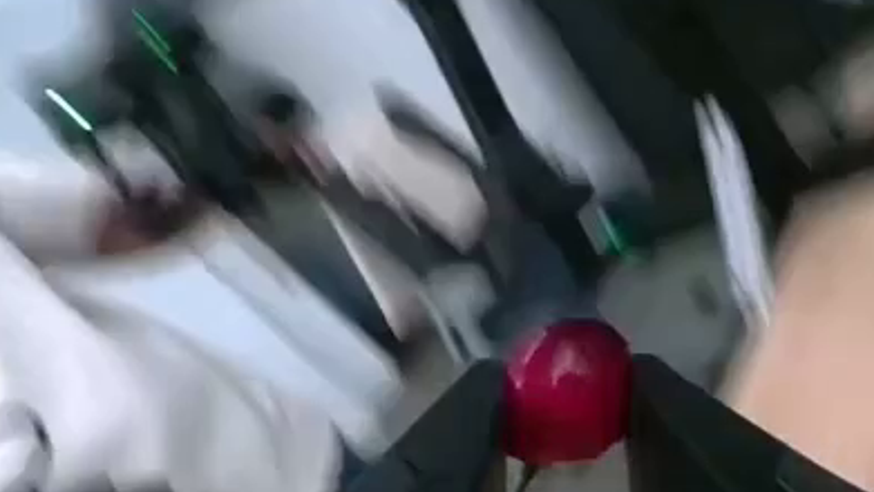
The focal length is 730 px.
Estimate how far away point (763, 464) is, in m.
0.07
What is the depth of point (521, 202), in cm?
73.5
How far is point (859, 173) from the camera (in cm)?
54.3
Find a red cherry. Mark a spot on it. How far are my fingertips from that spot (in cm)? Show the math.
Where the fingertips would meet: at (574, 390), depth ≈ 10.9 cm
Red cherry: at (566, 401), depth ≈ 9.3 cm
Forward = object depth - fingertip depth = 9.3 - 10.9 = -1.6 cm
Right of the fingertips ≈ -0.3 cm
Down from the fingertips ≈ -0.1 cm
Total distance = √(forward² + right² + down²) = √((-1.6)² + (-0.3)² + (-0.1)²) = 1.6 cm
